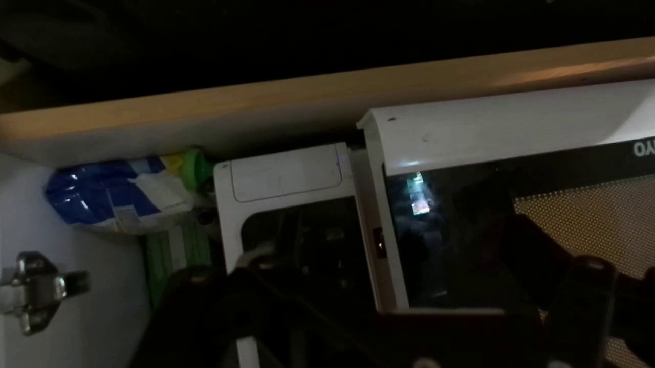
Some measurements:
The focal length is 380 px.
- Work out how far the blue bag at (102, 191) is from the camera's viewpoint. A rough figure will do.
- Approx. 27 centimetres
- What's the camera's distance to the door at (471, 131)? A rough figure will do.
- Approx. 25 centimetres
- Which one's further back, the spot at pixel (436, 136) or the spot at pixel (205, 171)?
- The spot at pixel (205, 171)
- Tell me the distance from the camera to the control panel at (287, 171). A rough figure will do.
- Approx. 26 centimetres
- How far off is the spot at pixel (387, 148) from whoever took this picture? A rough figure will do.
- Approx. 24 centimetres
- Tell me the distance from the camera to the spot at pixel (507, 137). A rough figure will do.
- Approx. 25 centimetres
